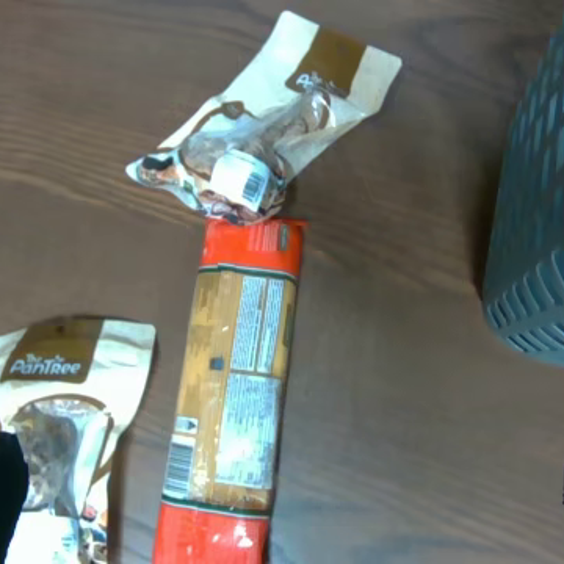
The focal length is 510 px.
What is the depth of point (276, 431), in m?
0.394
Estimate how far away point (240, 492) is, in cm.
37.0
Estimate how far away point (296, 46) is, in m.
0.498
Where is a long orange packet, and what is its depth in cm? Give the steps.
Position in the image: (221, 453)
Endpoints: (181, 385), (281, 400)
Size in pixels = √((281 − 181)² + (400 − 385)²) = 101 px
Physical size ≈ 8.0 cm
Depth = focal length × physical size / size in pixels = 510 × 8.0 / 101 = 40.4 cm
